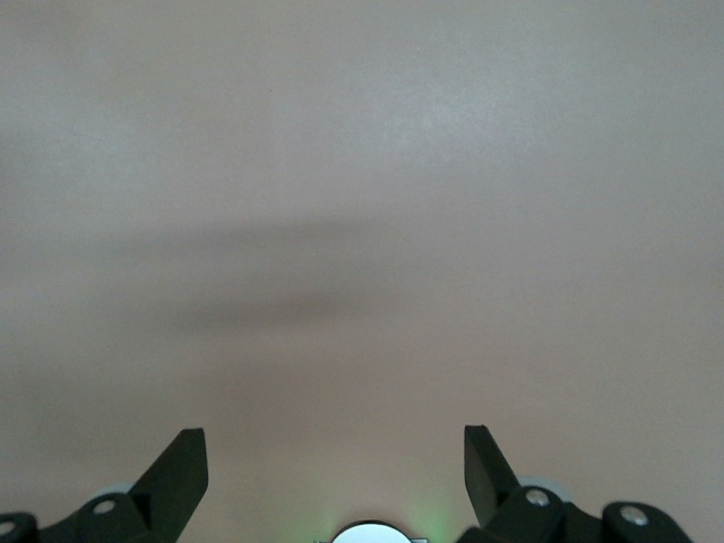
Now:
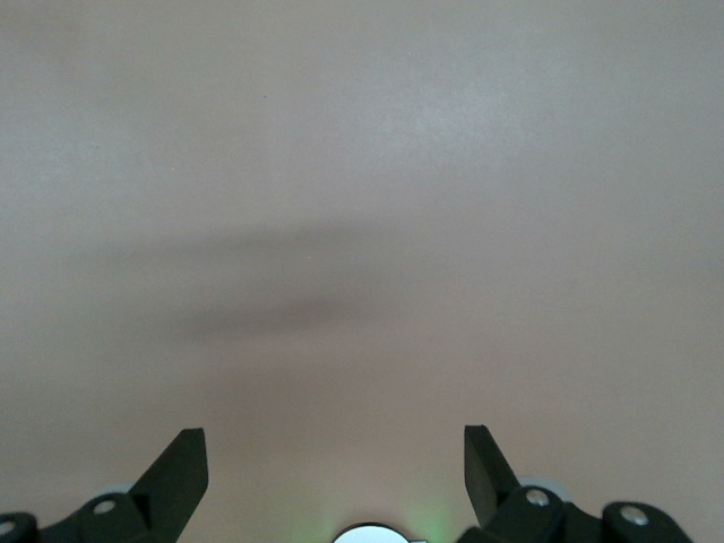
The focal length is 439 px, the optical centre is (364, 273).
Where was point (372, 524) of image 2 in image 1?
[373, 522]
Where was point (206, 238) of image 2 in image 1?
[209, 233]
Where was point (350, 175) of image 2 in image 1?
[356, 172]
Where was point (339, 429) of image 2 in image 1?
[341, 427]
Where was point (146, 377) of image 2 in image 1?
[147, 373]
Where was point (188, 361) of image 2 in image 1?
[189, 357]
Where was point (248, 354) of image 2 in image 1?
[250, 351]
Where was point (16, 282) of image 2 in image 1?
[16, 275]
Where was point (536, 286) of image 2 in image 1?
[542, 286]
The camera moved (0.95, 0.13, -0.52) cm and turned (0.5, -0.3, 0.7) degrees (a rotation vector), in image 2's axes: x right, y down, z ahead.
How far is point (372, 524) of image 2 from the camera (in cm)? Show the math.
Same point in image 1: (373, 522)
Lens distortion: small
Without the rotation = (373, 522) rotated by (-0.5, 0.3, -0.7) degrees = (378, 527)
Parallax in x = 378 - 372 = 6 px, too small to triangulate
Estimated depth ≈ 71.4 cm
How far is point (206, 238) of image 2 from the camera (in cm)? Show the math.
Same point in image 1: (209, 233)
Lens distortion: small
Without the rotation = (209, 233) rotated by (-0.5, 0.3, -0.7) degrees = (211, 239)
Parallax in x = 211 - 206 = 5 px, too small to triangulate
Estimated depth ≈ 60.6 cm
